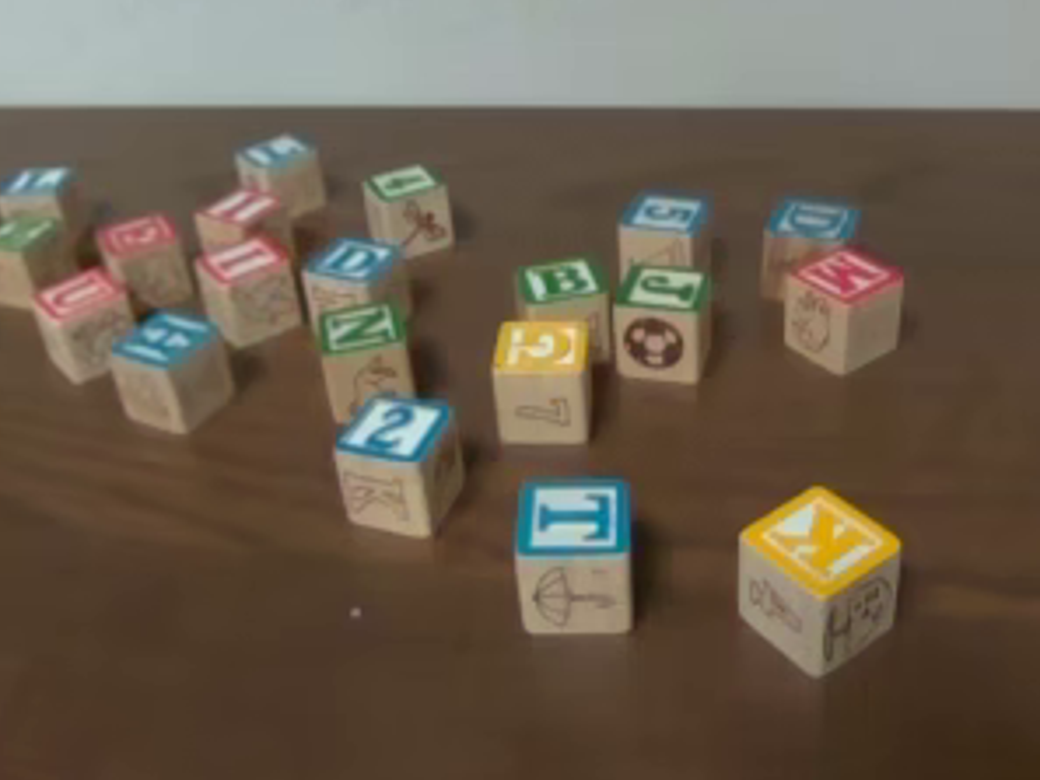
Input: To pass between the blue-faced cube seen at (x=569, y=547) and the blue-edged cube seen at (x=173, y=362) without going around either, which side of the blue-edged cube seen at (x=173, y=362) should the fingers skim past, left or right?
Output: right
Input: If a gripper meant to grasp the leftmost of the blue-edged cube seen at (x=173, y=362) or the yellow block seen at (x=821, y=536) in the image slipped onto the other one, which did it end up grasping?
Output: the yellow block
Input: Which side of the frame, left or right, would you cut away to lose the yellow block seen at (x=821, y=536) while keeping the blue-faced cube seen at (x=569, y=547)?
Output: right
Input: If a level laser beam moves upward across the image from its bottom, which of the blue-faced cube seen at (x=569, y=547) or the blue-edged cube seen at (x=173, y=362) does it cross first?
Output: the blue-faced cube
